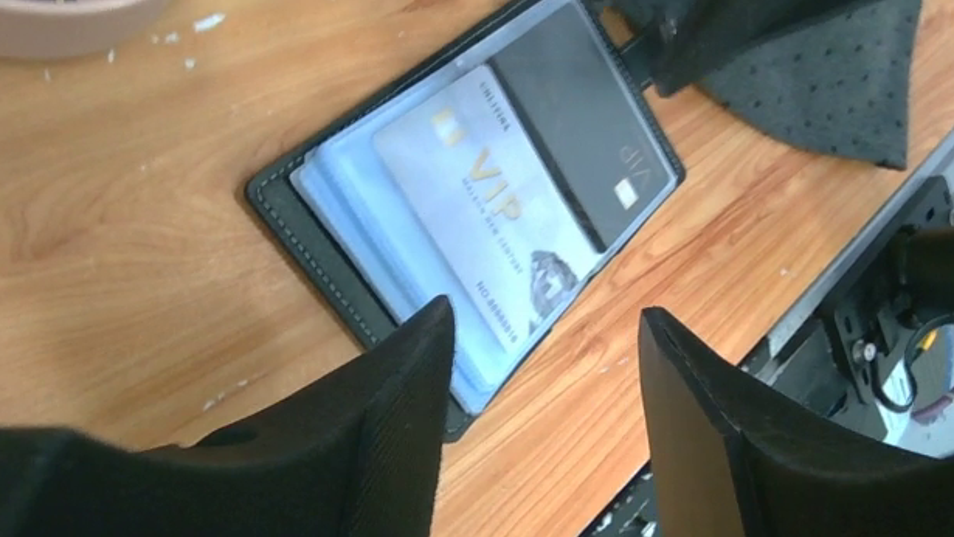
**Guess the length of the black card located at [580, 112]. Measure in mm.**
85

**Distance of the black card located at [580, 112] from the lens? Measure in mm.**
260

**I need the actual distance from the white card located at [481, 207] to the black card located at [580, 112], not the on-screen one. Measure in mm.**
62

